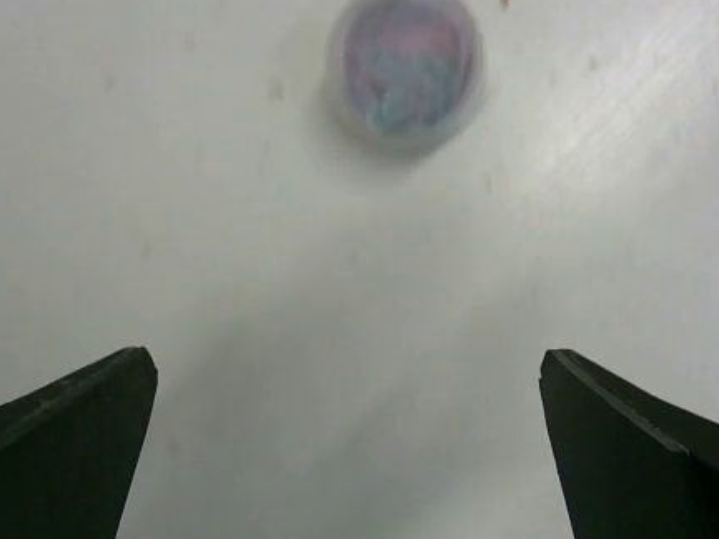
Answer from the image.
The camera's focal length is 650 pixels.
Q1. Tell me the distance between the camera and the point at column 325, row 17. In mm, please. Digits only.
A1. 287

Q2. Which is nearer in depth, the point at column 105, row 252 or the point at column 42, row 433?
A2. point at column 42, row 433

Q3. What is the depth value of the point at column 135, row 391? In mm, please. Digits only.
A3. 139

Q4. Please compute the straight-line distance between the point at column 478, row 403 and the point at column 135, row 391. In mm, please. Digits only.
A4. 188

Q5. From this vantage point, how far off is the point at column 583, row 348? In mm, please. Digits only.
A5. 283

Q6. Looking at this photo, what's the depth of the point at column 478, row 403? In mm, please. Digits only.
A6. 293

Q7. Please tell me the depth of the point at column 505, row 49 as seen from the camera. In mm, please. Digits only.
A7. 276

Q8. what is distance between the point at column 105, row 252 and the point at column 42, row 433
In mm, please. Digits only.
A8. 230

